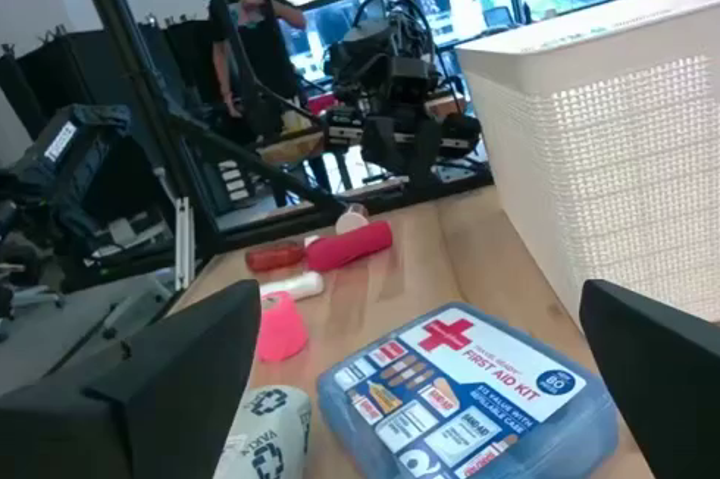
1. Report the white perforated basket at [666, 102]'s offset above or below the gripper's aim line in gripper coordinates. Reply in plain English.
Move 2.7 centimetres up.
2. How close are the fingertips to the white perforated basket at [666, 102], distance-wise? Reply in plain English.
Roughly 23.5 centimetres.
